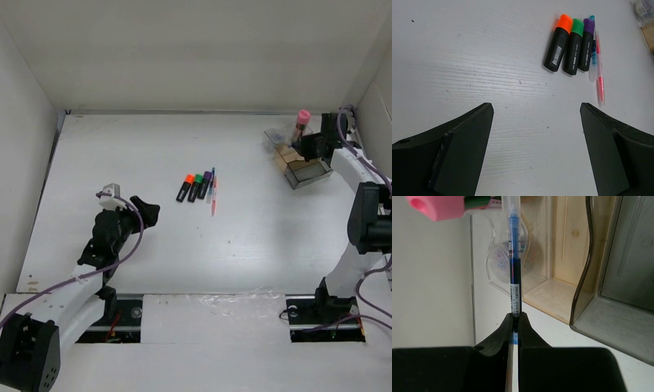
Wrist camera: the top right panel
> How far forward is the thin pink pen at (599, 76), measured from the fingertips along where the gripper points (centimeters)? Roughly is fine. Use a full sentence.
The forward distance from the fingertips along the gripper's axis to the thin pink pen at (599, 76) is 15 centimetres.
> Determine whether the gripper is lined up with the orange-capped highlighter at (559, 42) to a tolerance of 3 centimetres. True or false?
false
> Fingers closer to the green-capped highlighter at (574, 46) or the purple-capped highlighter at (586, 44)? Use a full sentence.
Measured against the purple-capped highlighter at (586, 44) and the green-capped highlighter at (574, 46), the gripper tips sit closer to the green-capped highlighter.
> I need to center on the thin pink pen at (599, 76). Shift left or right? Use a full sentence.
To grasp the thin pink pen at (599, 76), the jaws have to slide right.
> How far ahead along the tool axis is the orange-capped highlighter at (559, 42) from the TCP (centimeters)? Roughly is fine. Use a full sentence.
Ignoring sideways offset, the orange-capped highlighter at (559, 42) is ahead of the fingertips along the tool axis by 15 centimetres.
